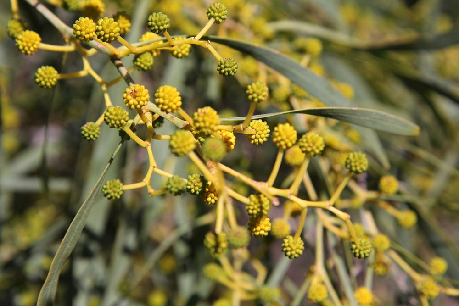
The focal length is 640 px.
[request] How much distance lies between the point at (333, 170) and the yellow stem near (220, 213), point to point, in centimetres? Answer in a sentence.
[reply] The 3D distance between the point at (333, 170) and the yellow stem near (220, 213) comes to 5.7cm.
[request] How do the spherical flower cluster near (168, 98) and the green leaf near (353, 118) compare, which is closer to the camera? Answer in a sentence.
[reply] Comparing the spherical flower cluster near (168, 98) and the green leaf near (353, 118), the smaller distance from the camera belongs to the spherical flower cluster.
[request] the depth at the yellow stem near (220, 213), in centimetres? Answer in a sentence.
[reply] Relative to the camera, the yellow stem near (220, 213) sits at a depth of 13.6cm.
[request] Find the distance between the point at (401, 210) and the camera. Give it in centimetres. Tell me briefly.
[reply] The camera depth at the point at (401, 210) is 18.4cm.
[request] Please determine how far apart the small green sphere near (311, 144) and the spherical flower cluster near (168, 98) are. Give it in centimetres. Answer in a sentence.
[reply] As the crow flies, the small green sphere near (311, 144) to the spherical flower cluster near (168, 98) is 3.3cm.
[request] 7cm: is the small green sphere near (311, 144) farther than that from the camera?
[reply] Yes.
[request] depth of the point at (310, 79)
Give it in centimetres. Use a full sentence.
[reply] The distance between the camera and the point at (310, 79) comes out to 15.9cm.
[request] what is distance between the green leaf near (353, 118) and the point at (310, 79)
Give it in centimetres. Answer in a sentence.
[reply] The actual distance between the green leaf near (353, 118) and the point at (310, 79) is close to 1.9cm.
